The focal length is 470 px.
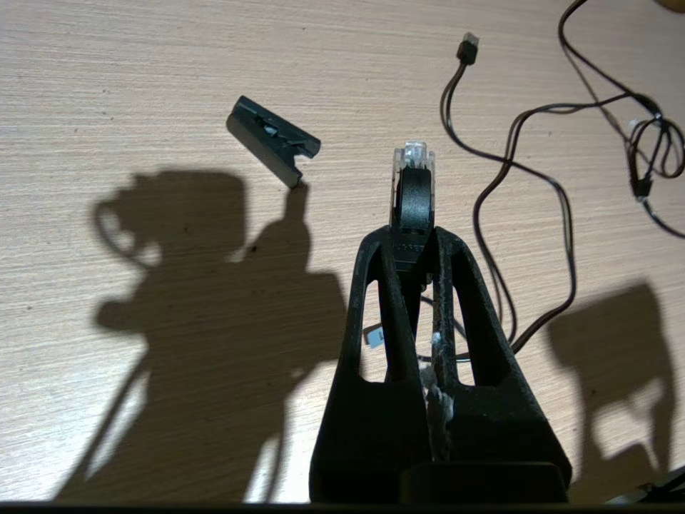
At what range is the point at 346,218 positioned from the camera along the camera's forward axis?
0.350 m

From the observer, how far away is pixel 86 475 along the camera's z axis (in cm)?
25.6

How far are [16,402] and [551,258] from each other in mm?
394

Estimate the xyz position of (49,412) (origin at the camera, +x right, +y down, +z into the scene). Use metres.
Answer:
(-0.160, 0.086, 0.261)

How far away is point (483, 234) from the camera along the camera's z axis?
0.385 m

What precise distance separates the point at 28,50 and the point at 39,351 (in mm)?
202

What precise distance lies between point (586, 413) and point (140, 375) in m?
0.330

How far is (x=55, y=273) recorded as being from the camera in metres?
0.284

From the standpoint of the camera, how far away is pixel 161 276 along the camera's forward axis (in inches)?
11.84

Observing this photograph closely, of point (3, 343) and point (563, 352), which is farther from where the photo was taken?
point (563, 352)

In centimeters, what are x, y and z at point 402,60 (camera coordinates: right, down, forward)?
(5.4, -17.4, 40.9)

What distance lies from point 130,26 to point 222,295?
0.212 metres

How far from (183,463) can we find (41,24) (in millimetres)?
307

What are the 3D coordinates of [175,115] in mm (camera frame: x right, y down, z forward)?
(-117, -100, 337)

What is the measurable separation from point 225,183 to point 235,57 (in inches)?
4.29

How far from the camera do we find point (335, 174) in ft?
1.179

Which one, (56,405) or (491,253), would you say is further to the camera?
(491,253)

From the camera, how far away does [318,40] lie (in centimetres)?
39.2

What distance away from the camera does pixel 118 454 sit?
26.4 cm

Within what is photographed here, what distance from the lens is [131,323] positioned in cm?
28.7

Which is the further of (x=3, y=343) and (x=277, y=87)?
(x=277, y=87)
